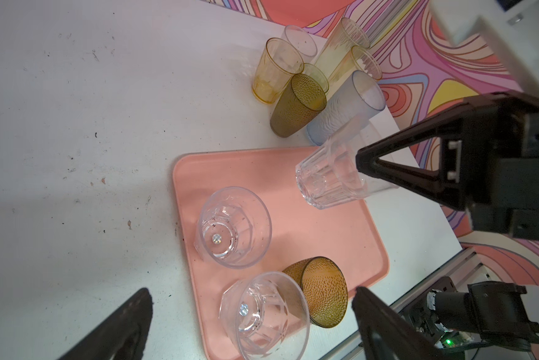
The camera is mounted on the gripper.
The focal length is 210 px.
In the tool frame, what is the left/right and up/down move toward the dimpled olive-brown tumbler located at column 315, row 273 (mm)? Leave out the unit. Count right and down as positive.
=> 78, 120
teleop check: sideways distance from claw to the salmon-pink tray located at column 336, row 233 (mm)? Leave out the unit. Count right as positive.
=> 160
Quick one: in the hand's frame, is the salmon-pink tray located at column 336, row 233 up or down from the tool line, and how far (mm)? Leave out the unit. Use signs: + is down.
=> 170
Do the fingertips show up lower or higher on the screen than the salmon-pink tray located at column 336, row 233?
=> lower
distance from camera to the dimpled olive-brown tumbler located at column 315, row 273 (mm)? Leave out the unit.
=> 255
